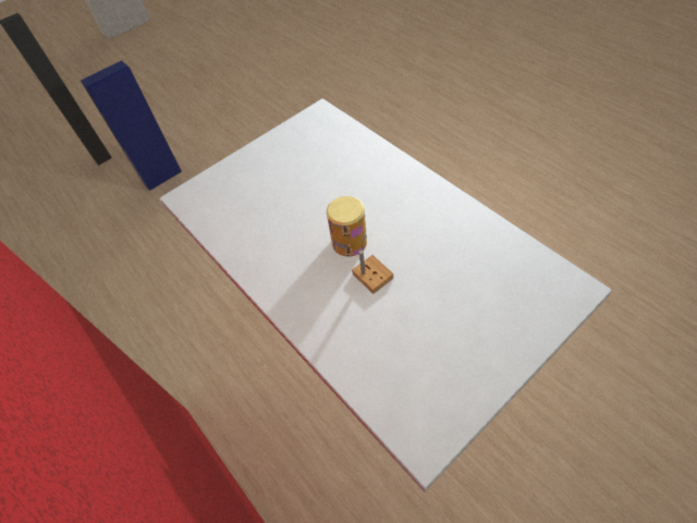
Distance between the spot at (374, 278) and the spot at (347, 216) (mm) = 131
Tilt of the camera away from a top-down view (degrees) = 35
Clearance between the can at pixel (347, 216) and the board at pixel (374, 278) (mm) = 26
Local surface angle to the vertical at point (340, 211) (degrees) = 90
